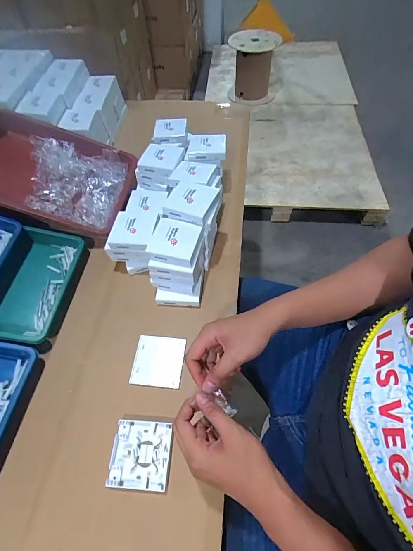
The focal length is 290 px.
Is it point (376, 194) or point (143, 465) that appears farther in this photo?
point (376, 194)

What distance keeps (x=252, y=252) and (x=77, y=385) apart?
1141 mm

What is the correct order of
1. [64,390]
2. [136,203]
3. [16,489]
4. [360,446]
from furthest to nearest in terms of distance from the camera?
1. [136,203]
2. [64,390]
3. [16,489]
4. [360,446]

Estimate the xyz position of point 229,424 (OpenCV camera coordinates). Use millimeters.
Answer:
(28, 178, 344)

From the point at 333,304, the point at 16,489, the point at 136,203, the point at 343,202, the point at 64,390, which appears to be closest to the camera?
the point at 333,304

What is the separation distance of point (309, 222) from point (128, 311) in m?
1.281

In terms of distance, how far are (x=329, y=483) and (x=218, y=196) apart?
464 mm

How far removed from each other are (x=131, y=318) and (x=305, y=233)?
1253mm

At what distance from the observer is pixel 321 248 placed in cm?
156.6

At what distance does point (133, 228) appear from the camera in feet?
1.841

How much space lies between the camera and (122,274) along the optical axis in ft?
2.012

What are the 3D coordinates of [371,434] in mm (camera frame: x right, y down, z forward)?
(165, 159, 288)

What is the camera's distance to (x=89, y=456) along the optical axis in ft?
1.711

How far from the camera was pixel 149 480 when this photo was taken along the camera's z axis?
41.6 cm

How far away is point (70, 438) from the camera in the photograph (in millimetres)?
525

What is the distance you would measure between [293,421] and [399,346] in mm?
191

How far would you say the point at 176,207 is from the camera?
1.728 feet

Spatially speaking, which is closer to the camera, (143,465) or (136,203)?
(143,465)

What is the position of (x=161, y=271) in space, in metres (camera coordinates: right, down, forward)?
(-0.082, -0.007, 0.526)

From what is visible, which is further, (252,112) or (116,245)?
(252,112)

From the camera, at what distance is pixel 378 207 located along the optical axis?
161.3 cm

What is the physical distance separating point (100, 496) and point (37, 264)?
447 mm

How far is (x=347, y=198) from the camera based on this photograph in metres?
1.584
